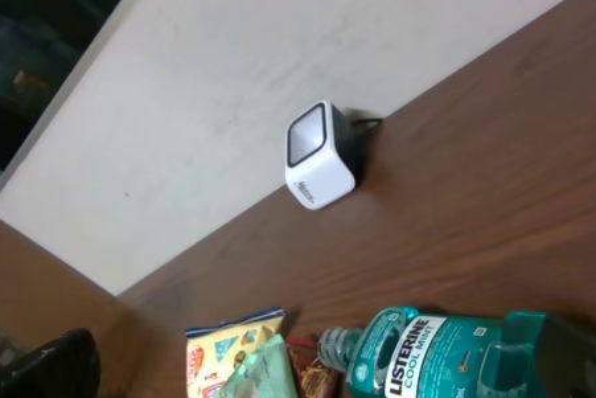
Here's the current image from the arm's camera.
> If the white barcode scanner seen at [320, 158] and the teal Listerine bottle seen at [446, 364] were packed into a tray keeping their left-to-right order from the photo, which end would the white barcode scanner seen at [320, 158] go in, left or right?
left
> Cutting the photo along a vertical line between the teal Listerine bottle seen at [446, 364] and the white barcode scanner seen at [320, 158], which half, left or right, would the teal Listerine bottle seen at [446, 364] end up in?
right
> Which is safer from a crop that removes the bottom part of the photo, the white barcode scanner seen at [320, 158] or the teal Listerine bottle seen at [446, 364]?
the white barcode scanner
